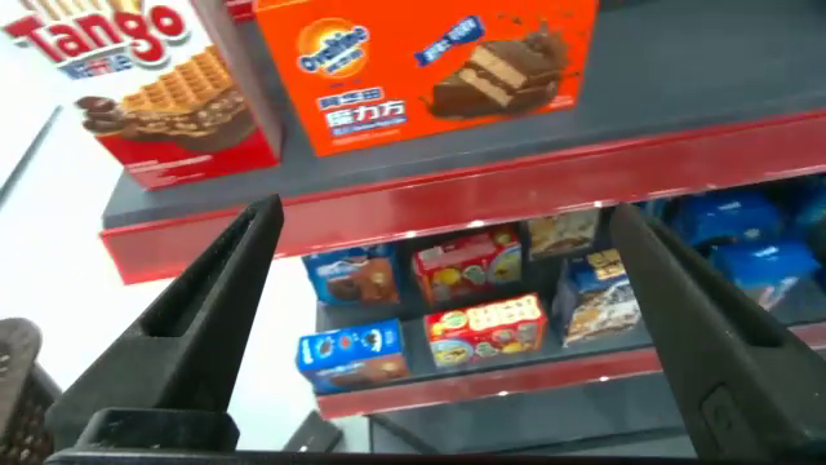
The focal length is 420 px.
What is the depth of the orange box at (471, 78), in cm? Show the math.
Actual size ≈ 16.8 cm
Edges: (282, 78), (582, 78)
Size in the image = 582 - 282 = 300 px
Distance = focal length · actual size / size in the image = 420 · 16.8 / 300 = 23.5 cm
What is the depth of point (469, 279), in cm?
59.8
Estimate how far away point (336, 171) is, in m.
0.250
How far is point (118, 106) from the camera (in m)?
0.213
